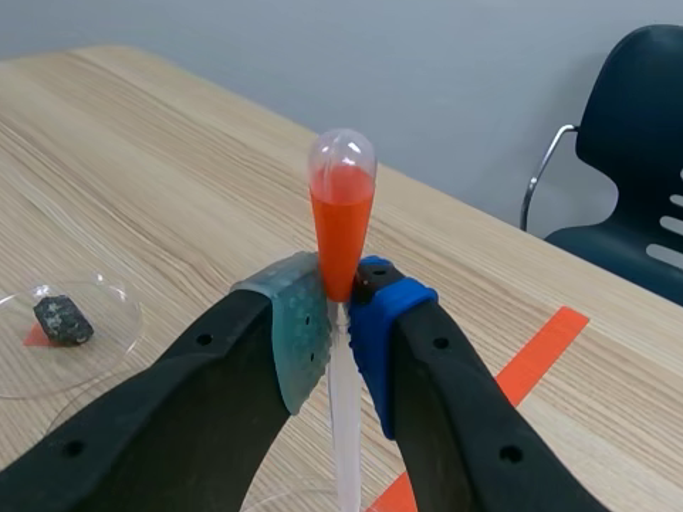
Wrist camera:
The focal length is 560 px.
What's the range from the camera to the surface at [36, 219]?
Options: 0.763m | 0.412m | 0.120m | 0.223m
0.412m
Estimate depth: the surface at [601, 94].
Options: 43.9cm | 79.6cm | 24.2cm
79.6cm
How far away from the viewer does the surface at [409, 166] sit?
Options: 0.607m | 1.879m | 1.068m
1.068m
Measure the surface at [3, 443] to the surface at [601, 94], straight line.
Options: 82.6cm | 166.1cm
82.6cm
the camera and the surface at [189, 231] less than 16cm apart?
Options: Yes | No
No
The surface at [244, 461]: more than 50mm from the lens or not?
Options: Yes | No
Yes
